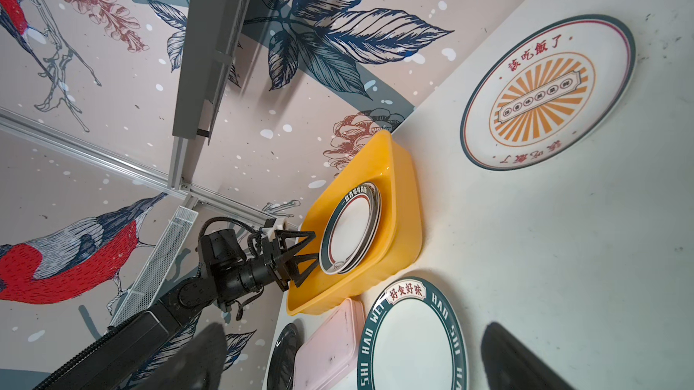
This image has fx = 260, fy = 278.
To bring the tool in line with the pink box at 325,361, nudge it left.
The remaining forward travel before the fingers are even with the pink box is 19.2 centimetres.
The top plate at 554,85 lies ahead of the gripper tips, along the gripper axis, by 24.3 centimetres.
Pointing the fingers straight at the top plate at 554,85 calls for a shift of 22.8 centimetres to the right and 5.2 centimetres up.
